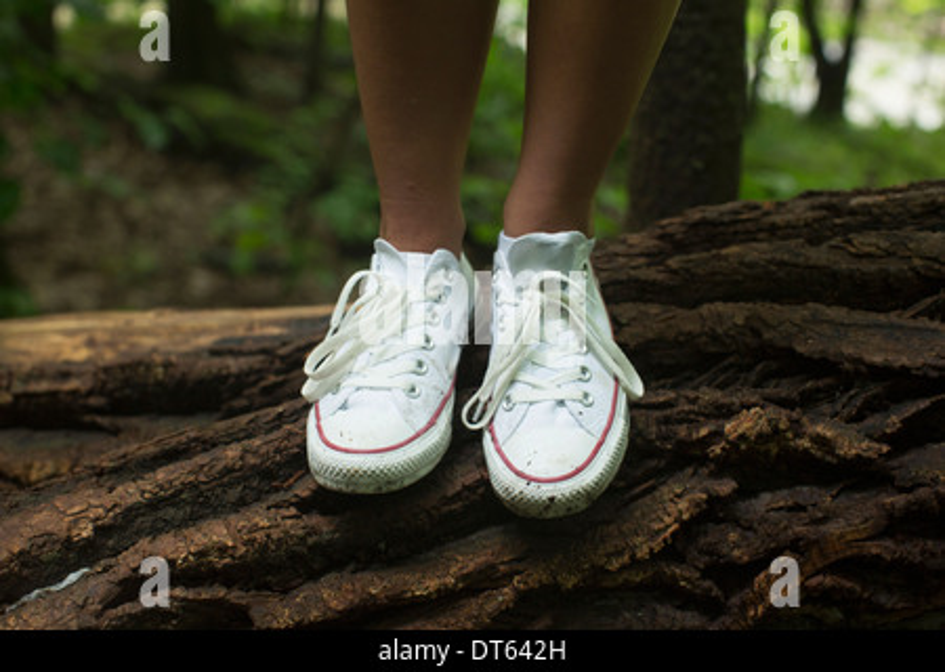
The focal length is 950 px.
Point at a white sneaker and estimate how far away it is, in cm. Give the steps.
Location: (551, 381)
Edges: (549, 234), (555, 515)
Size in the image = √((555 − 549)² + (515 − 234)²) = 281 px
Real size ≈ 19.4 cm
Distance = focal length × real size / size in the image = 950 × 19.4 / 281 = 65.6 cm
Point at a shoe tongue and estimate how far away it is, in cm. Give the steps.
Location: (549, 253)
Edges: (505, 257), (593, 244)
Size in the image = √((593 − 505)² + (257 − 244)²) = 89 px
Real size ≈ 6.3 cm
Distance = focal length × real size / size in the image = 950 × 6.3 / 89 = 67.2 cm
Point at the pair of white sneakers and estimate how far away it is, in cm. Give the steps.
Location: (513, 400)
Edges: (307, 374), (635, 374)
Size in the image = 635 − 307 = 328 px
Real size ≈ 22.7 cm
Distance = focal length × real size / size in the image = 950 × 22.7 / 328 = 65.7 cm
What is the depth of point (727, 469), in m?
0.656
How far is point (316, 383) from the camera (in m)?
0.657
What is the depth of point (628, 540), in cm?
63.0
